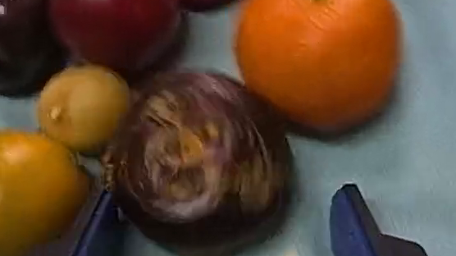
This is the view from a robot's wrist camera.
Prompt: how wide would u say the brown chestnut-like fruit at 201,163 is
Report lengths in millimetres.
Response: ~43 millimetres

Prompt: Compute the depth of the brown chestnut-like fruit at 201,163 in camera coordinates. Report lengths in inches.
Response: ~4.3 inches

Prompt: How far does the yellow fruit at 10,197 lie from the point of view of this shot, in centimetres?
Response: ~10.9 centimetres

